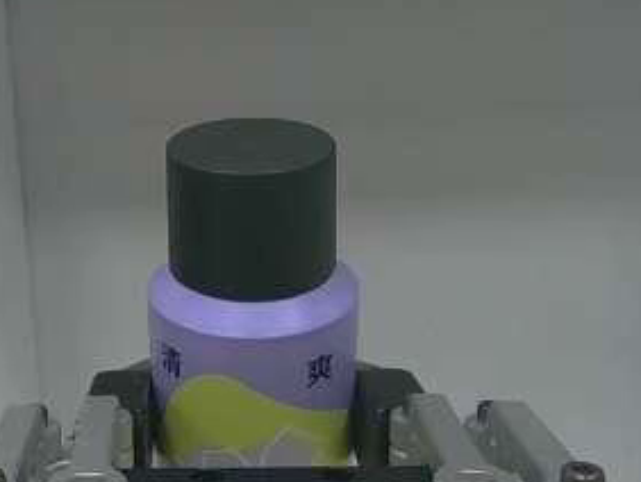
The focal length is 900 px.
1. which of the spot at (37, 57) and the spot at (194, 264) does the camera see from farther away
the spot at (37, 57)
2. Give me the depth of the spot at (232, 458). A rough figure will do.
roughly 189 mm
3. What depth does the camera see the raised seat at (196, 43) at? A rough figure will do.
not visible
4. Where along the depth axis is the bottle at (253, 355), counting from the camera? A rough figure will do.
roughly 180 mm
